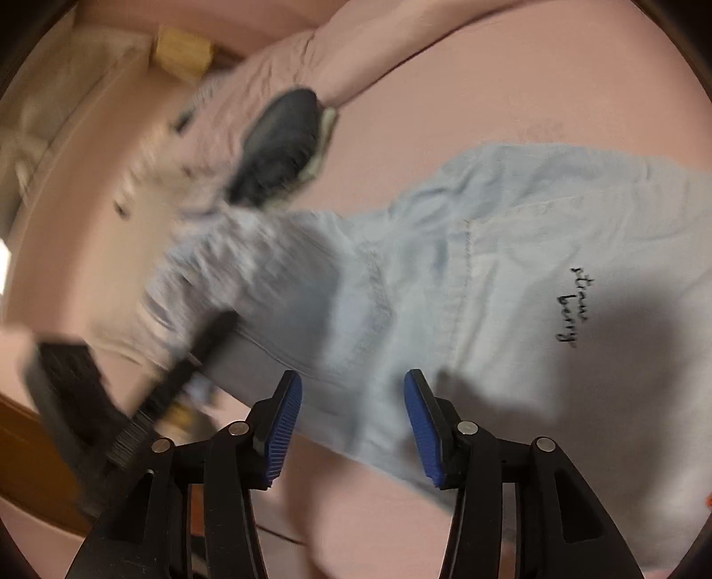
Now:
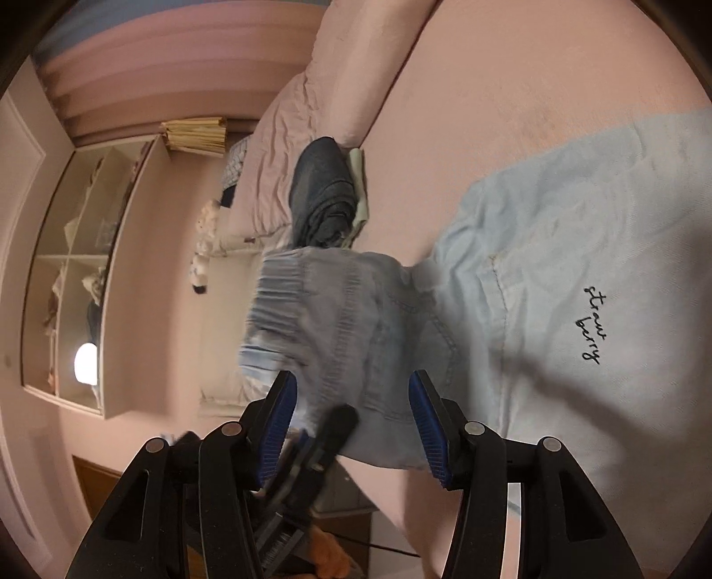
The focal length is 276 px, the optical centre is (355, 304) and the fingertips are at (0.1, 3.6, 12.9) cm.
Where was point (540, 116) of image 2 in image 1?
[551, 126]
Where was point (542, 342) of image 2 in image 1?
[509, 316]
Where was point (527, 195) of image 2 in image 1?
[521, 176]
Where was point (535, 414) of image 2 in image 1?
[489, 392]
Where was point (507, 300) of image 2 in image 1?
[474, 268]
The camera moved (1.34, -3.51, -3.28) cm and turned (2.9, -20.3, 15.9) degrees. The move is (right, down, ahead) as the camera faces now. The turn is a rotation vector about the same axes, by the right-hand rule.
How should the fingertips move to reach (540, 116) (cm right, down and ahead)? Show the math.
In image 1: (551, 126)
Lens distortion: too large to triangulate
Depth ≈ 10.9 cm
Right of the camera ≈ 11.3 cm
Down from the camera ≈ -11.5 cm
From the fingertips = (right, down, depth) - fingertips = (11.3, -11.5, 10.9) - (0.1, 3.6, 12.9) = (11.2, -15.1, -2.0) cm
Between the fingers? no
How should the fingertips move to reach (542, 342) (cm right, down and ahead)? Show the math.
In image 1: (509, 316)
Lens distortion: too large to triangulate
Depth ≈ 11.9 cm
Right of the camera ≈ 9.7 cm
Down from the camera ≈ 1.9 cm
From the fingertips = (right, down, depth) - fingertips = (9.7, 1.9, 11.9) - (0.1, 3.6, 12.9) = (9.6, -1.7, -1.0) cm
Between the fingers? no
